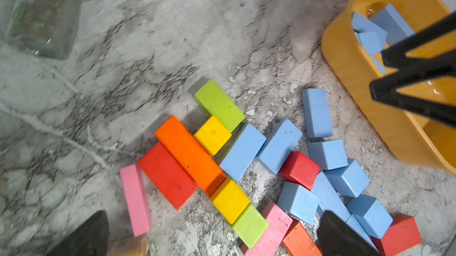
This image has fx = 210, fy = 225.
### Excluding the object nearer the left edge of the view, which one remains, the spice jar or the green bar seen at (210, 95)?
the green bar

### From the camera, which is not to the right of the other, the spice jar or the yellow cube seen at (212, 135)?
the spice jar

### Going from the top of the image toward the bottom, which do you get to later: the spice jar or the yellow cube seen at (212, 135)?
the yellow cube

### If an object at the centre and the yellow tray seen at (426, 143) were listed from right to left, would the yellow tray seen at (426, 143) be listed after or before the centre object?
before

